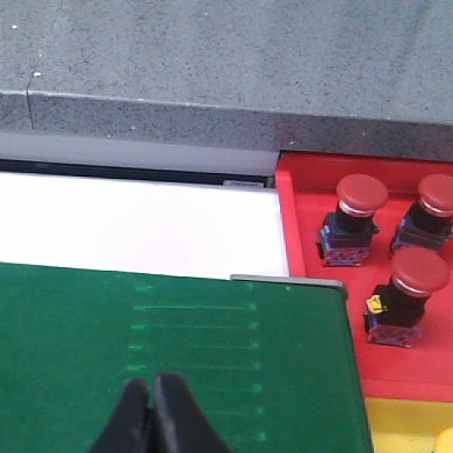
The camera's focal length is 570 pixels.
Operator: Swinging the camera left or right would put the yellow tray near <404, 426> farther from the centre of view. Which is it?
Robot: Left.
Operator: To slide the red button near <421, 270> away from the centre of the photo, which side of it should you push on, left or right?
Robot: Left.
